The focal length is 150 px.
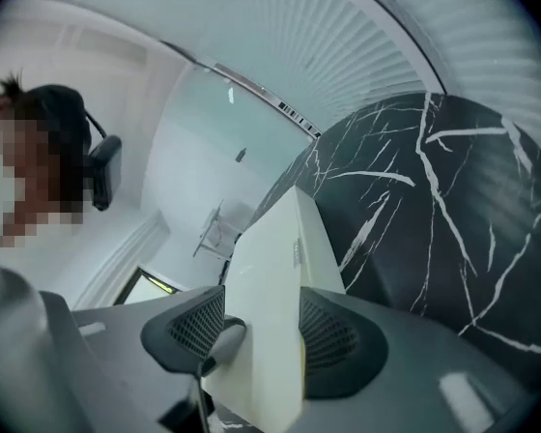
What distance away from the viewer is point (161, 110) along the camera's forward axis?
158.6 centimetres

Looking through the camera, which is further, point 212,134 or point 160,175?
point 160,175

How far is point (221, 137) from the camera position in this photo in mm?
1801

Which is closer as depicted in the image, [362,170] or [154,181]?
[362,170]

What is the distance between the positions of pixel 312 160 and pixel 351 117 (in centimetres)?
16.2

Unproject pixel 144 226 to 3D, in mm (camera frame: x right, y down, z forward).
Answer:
(-2368, 189, 2216)

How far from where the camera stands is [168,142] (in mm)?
1825

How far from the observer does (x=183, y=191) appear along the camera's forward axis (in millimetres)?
2280

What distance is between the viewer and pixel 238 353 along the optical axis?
0.128 m

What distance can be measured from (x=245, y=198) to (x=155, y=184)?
1.731 meters

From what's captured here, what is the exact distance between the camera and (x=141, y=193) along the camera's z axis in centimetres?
231.7

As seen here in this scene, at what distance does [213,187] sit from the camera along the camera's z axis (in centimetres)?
223.8

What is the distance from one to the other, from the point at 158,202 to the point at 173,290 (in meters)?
1.790

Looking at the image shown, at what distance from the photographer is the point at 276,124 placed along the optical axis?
170.4 cm

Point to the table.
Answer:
(441, 225)

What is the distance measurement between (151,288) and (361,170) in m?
3.448

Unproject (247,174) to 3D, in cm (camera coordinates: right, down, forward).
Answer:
(-33.2, -62.2, 209.6)

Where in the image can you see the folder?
[270, 283]
